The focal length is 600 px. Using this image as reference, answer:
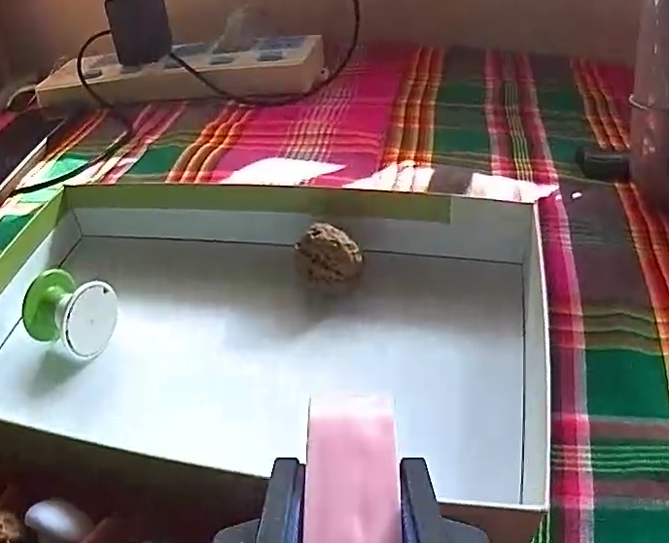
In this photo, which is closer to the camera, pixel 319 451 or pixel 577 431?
pixel 319 451

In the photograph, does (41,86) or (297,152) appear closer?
(297,152)

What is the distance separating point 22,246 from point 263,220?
121mm

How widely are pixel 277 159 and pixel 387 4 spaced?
24.4 centimetres

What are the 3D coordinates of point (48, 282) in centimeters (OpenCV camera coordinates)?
(-12.4, 0.3, 24.0)

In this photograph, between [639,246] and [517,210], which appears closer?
[517,210]

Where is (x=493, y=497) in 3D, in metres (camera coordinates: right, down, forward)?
(0.053, 0.074, 0.183)

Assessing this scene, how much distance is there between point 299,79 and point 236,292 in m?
0.232

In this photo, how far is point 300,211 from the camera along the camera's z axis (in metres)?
0.278

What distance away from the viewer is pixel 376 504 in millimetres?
100

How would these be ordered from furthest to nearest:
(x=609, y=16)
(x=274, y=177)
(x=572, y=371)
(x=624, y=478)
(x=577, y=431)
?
(x=609, y=16) > (x=274, y=177) > (x=572, y=371) > (x=577, y=431) > (x=624, y=478)

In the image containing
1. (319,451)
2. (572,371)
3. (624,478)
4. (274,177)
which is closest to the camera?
(319,451)

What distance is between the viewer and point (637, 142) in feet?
0.974

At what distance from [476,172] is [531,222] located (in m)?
0.095

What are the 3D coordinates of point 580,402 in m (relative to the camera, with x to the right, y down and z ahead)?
(0.094, 0.049, 0.212)

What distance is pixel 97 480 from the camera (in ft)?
0.615

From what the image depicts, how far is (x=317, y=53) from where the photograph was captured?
46.7 centimetres

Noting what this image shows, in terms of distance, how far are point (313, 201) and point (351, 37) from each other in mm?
321

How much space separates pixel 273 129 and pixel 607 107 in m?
0.250

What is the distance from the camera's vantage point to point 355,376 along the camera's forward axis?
229 millimetres

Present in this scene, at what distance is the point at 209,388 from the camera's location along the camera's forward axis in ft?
0.753

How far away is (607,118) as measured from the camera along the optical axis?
0.398 meters

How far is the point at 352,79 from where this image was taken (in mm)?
465
